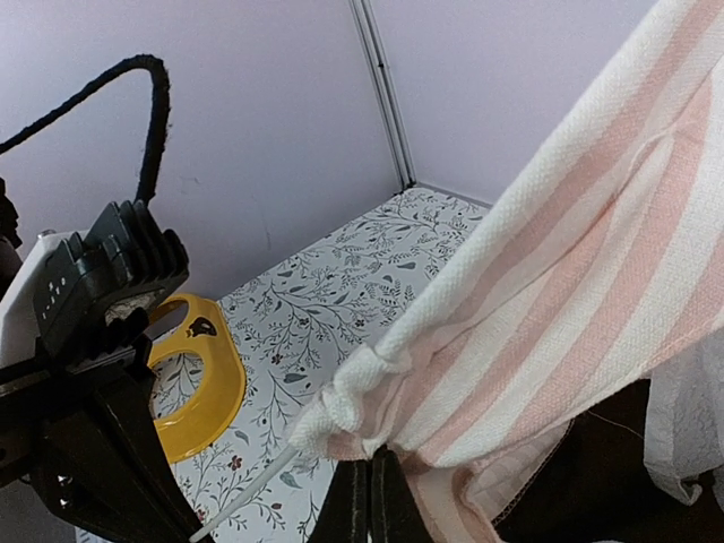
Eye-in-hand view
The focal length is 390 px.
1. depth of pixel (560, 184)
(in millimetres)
Roughly 77 mm.
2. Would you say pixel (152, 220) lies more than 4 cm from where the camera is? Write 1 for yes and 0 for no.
1
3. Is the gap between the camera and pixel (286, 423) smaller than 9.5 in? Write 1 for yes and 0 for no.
0
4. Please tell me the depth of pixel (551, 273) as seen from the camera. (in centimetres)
9.5 cm.
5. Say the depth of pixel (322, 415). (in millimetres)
That's 91 mm.
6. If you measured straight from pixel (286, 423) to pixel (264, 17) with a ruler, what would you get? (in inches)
approx 26.6 in
